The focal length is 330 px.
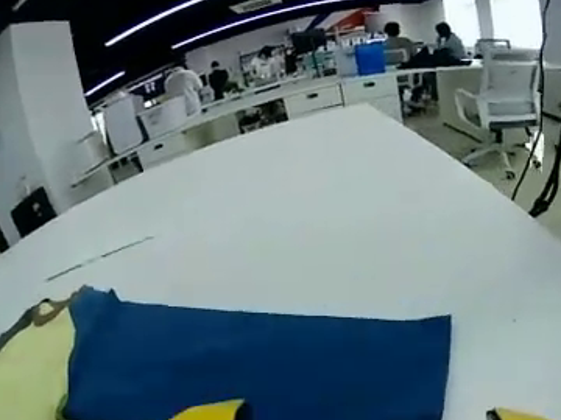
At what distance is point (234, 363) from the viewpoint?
8.59 inches

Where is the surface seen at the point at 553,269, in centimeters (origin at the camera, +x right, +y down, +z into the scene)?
(20.7, 4.1, 18.4)

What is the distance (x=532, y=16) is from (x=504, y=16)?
0.716m

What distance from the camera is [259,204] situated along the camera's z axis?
0.472 meters

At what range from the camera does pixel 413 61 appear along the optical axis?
87.06 inches

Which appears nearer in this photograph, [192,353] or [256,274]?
[192,353]

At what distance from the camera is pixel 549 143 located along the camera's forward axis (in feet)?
6.608

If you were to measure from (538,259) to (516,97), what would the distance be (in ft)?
7.077

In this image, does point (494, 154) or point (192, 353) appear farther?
point (494, 154)

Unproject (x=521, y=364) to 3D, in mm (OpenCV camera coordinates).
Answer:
(134, 87, 134)

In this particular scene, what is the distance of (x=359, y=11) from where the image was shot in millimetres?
5475

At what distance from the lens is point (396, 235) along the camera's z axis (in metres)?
0.296

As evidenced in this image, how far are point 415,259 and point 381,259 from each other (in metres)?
0.030

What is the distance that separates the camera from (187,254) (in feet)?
1.331

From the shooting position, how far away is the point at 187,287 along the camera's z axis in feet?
1.100

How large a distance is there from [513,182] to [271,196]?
76.71 inches

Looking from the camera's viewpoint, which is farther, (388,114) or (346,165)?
(388,114)

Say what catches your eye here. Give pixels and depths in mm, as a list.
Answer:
- blue sleeve (265, 372): 201 mm
